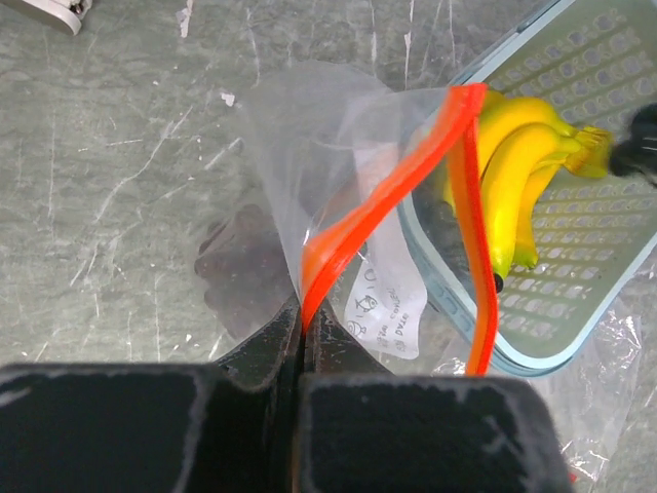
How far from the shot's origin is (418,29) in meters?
0.436

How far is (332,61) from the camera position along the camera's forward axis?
1.326ft

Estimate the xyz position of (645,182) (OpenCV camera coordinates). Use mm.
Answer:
(286, -60, 358)

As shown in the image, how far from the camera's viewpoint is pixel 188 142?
0.361 meters

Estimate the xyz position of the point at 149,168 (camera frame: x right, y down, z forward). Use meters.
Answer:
(-0.157, -0.070, 0.351)

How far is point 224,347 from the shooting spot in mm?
371

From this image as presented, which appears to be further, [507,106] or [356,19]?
[356,19]

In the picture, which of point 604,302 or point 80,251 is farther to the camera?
point 80,251

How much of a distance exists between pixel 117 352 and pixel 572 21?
47.9 cm

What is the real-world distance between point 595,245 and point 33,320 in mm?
471

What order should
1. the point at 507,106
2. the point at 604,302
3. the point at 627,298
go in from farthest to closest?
1. the point at 627,298
2. the point at 507,106
3. the point at 604,302

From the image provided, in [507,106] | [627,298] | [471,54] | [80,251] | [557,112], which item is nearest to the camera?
[80,251]

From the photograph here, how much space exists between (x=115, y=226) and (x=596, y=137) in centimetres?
44.0

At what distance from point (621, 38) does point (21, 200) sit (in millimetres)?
512

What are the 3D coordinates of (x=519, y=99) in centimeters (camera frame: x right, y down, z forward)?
(17.8, -13.9, 36.9)

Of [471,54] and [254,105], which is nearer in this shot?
[254,105]

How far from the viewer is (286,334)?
10.2 centimetres

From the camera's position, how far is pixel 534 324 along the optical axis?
12.16 inches

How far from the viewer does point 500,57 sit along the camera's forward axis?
26.2 cm

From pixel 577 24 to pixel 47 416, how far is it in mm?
436

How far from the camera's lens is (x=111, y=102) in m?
0.342

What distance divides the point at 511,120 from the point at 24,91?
0.413 meters

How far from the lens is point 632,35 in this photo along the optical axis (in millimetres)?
325
